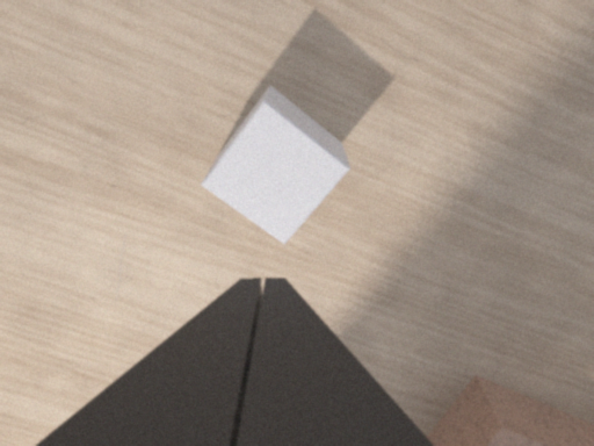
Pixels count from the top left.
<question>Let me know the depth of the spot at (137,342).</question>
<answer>Along the camera's viewing axis, the spot at (137,342) is 12.2 inches out.</answer>
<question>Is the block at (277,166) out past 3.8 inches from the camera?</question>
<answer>Yes.</answer>
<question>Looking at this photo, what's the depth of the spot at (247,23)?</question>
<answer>Looking through the camera, the spot at (247,23) is about 9.3 inches away.</answer>
